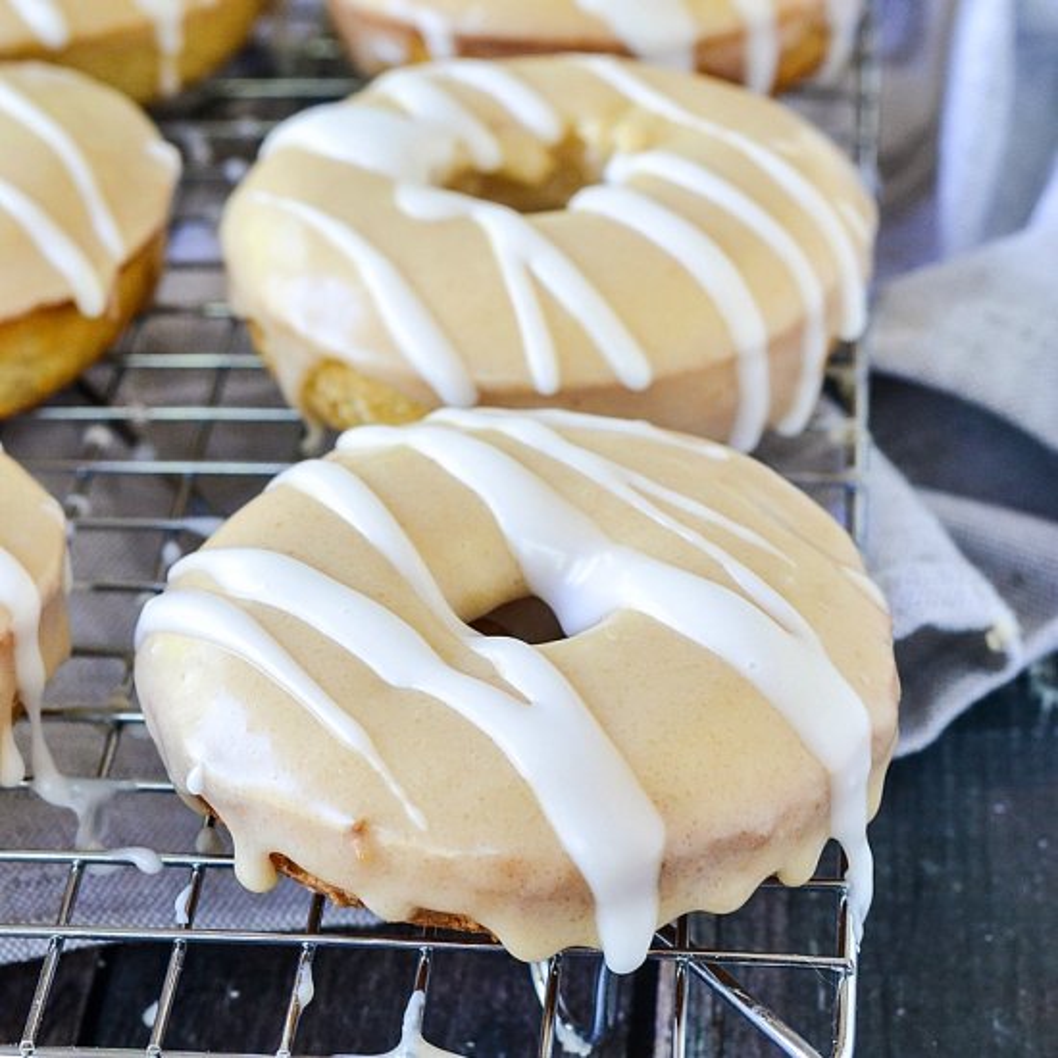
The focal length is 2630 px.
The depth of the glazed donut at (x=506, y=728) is twenty-eight centimetres.
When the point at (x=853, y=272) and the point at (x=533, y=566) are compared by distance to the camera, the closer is the point at (x=533, y=566).
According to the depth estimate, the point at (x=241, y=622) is twenty-nine centimetres from the camera.
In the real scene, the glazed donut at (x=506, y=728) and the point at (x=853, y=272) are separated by twelve centimetres, point to point.
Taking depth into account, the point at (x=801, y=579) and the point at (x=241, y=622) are six centimetres apart.
